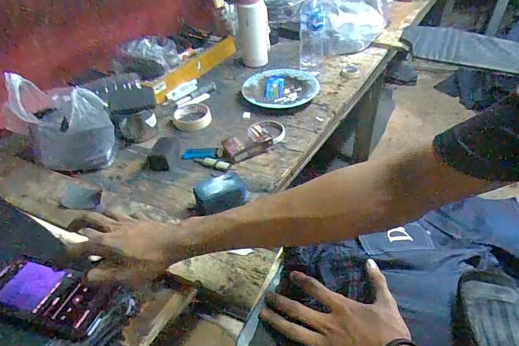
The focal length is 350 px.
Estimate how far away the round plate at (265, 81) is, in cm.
91.6
